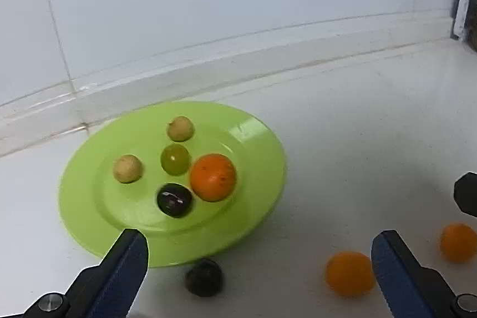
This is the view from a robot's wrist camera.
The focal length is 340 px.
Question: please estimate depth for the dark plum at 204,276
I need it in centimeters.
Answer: 22 centimeters

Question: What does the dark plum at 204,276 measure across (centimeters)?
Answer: 3 centimeters

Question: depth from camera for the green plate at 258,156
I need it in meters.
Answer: 0.32 meters

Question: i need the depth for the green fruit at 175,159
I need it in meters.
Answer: 0.31 meters

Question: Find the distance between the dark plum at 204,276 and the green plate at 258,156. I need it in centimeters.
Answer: 14 centimeters

